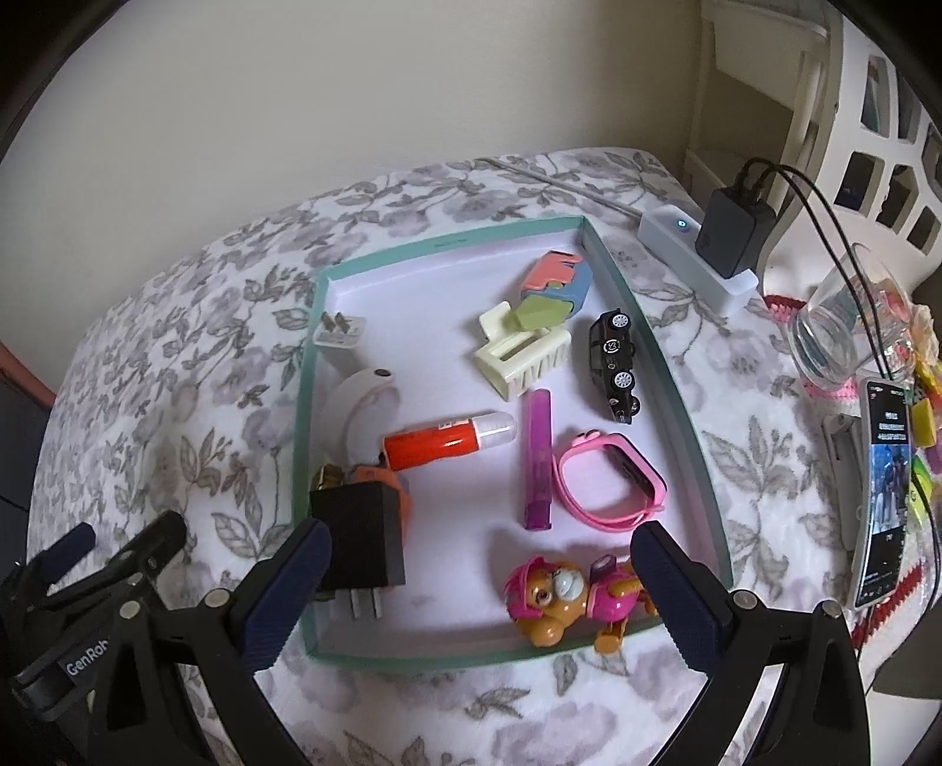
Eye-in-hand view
Suppose a camera move to centre the black adapter is too large. Which side of centre will the black adapter end up on, left or right? left
Does the black adapter fall inside the right half of the frame? yes
To start with the leftmost of the two items in the image, which should the arm pick up, the white charger at 338,339 or the black toy car? the white charger
If you ran a tape measure from the lens to each object, which of the dog toy or the white charger at 338,339 would give the larger reading? the white charger
If a person has spotted the pink watch, is looking leftward in the picture the right advice for finding the black charger at 358,537? yes
